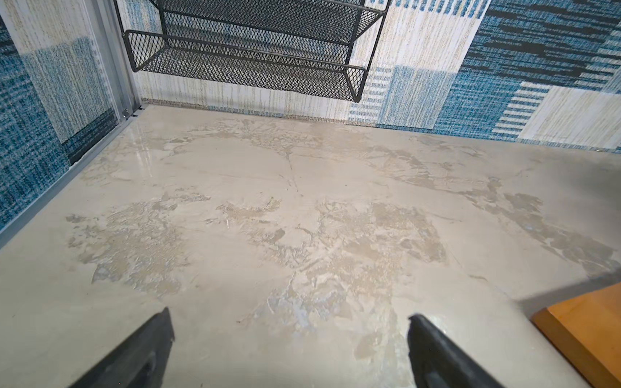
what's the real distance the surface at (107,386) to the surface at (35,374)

~6.0 inches

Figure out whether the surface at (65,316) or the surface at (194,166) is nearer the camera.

the surface at (65,316)

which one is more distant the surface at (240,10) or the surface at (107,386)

the surface at (240,10)

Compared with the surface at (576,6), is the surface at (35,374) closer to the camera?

yes

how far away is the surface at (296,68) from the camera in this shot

~16.5 inches

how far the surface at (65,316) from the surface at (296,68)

~16.3 inches

